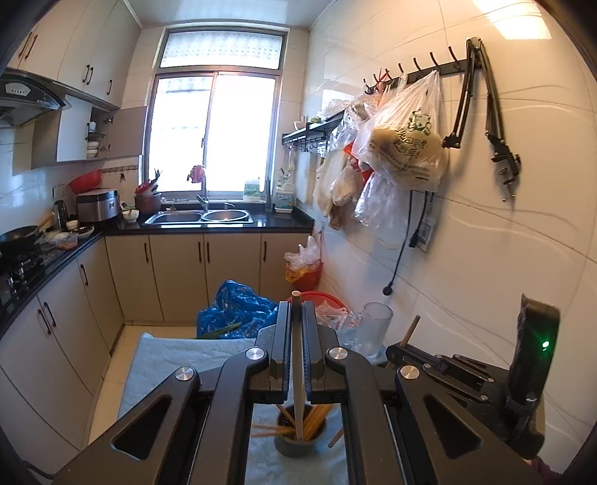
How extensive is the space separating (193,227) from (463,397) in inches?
56.68

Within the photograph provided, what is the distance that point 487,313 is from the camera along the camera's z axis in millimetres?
403

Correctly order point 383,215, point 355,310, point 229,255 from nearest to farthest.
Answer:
point 383,215 < point 355,310 < point 229,255

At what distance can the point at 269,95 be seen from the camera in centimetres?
169.9

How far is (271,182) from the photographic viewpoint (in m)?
1.879

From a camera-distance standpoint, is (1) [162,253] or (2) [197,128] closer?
(1) [162,253]

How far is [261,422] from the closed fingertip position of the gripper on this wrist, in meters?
0.399

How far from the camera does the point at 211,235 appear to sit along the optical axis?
135.4 centimetres

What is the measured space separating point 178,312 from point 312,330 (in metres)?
1.663

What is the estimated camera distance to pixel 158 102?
1.432m

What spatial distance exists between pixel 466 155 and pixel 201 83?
2052 millimetres

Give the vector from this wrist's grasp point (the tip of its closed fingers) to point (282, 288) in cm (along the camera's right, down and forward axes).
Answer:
(-10.4, 24.7, 149.0)

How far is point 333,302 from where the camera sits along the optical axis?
3.432 feet

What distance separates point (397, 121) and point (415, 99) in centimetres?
10.4

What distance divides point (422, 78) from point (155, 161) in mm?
1980

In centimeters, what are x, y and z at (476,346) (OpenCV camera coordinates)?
(46.6, 25.3, 41.7)

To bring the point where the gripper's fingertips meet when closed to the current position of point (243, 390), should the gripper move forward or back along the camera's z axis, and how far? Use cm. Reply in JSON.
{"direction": "back", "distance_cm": 7.3}

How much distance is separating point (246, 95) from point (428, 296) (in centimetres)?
199.3

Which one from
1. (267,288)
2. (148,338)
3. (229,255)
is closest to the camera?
(148,338)

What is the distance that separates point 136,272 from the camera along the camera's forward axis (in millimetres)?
1273

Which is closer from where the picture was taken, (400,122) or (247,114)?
(400,122)

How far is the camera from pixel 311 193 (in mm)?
1499

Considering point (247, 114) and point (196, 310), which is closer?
point (196, 310)

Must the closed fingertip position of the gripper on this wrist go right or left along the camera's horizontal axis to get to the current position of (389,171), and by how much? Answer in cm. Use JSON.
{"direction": "right", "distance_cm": 24.5}

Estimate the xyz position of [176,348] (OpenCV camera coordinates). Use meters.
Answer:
(-0.322, 0.267, 0.510)

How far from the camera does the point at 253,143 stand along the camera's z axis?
182.0 cm

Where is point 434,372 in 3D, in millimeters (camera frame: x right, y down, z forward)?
(114, 102, 144)
